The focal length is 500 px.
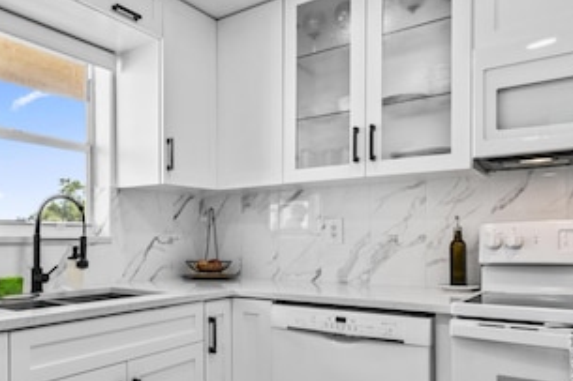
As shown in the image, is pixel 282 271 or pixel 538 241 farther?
pixel 282 271

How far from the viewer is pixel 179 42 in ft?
8.70

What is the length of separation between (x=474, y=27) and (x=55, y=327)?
1.99 metres

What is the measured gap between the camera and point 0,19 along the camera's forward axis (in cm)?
203

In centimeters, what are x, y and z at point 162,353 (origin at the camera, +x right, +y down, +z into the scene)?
(-49, 64, 188)

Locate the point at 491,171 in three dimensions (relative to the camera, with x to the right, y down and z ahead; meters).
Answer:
(0.84, -0.07, 2.48)

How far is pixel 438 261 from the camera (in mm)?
2577

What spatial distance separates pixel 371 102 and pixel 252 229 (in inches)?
39.2

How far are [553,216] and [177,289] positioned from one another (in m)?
1.58

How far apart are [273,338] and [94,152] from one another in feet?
4.39

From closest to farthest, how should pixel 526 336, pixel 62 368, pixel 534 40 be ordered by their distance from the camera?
pixel 62 368 → pixel 526 336 → pixel 534 40

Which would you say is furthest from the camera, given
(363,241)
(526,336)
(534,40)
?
(363,241)

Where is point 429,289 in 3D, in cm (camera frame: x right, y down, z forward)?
(61, 46, 245)

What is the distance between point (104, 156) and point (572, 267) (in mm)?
2092

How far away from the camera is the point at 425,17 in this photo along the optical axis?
245cm

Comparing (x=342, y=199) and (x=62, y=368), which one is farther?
(x=342, y=199)

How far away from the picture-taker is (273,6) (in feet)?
9.14

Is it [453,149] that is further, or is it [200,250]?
[200,250]

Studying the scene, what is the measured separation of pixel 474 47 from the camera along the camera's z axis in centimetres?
229

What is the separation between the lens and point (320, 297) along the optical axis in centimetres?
210

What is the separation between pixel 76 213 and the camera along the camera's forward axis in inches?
93.7

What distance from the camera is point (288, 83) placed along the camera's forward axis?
2713mm

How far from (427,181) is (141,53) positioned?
1.54 m
